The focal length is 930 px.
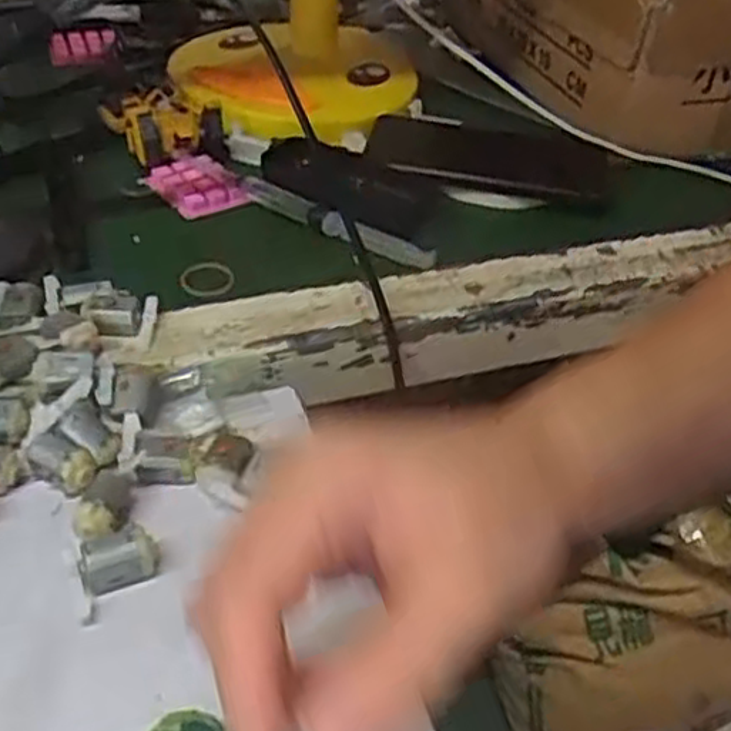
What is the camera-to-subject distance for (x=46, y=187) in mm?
590

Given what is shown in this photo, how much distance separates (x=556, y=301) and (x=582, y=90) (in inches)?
9.28

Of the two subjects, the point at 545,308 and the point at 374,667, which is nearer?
the point at 374,667

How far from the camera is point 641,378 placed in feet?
1.125

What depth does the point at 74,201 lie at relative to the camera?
0.578 m

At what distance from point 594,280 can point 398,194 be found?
0.143 m

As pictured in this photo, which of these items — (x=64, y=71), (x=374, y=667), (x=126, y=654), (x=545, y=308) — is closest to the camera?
(x=374, y=667)

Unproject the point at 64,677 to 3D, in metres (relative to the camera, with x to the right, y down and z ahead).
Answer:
(-0.108, 0.112, 0.344)

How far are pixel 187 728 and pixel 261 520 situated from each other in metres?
0.108

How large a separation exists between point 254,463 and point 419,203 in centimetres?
26.2

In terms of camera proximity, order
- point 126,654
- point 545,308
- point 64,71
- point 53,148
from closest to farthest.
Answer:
point 126,654 < point 545,308 < point 53,148 < point 64,71

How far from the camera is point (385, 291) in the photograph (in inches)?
20.20

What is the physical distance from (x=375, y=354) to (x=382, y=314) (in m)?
0.022

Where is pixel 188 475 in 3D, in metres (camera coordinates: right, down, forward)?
(-0.077, 0.047, 0.408)

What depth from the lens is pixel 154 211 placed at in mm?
586

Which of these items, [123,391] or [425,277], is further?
[425,277]

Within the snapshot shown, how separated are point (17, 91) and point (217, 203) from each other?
0.199 meters

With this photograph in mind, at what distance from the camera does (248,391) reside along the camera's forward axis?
465 mm

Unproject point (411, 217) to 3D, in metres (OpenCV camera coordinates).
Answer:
(0.030, -0.098, 0.609)

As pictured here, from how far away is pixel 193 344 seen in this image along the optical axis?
46.7cm

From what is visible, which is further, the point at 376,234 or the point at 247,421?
the point at 376,234

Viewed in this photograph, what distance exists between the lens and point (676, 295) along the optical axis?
0.546 meters

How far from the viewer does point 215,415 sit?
442 millimetres
